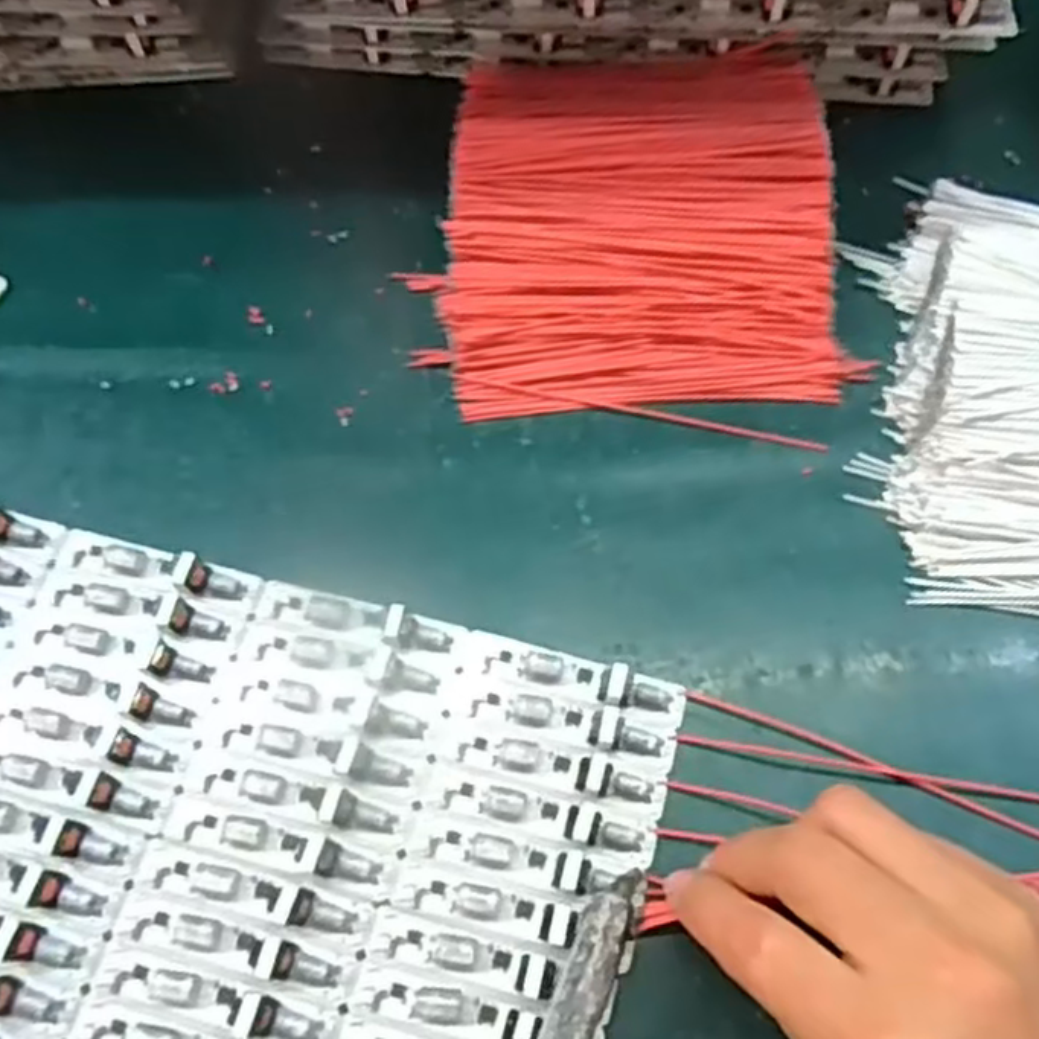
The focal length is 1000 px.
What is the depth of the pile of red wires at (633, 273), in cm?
39.5
